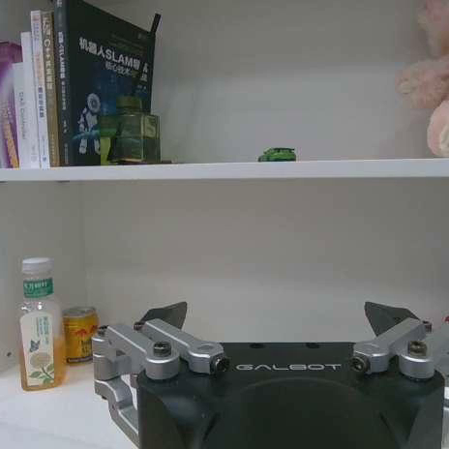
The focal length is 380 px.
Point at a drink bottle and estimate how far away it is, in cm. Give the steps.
Position in the image: (40, 323)
Endpoints: (40, 257), (43, 389)
Size in the image = √((43 - 40)² + (389 - 257)²) = 132 px
True size ≈ 20.6 cm
Distance from the camera = focal length · true size / size in the image = 380 · 20.6 / 132 = 59.3 cm
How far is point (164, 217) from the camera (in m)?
0.745
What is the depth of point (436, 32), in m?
0.490
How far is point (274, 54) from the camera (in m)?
0.647
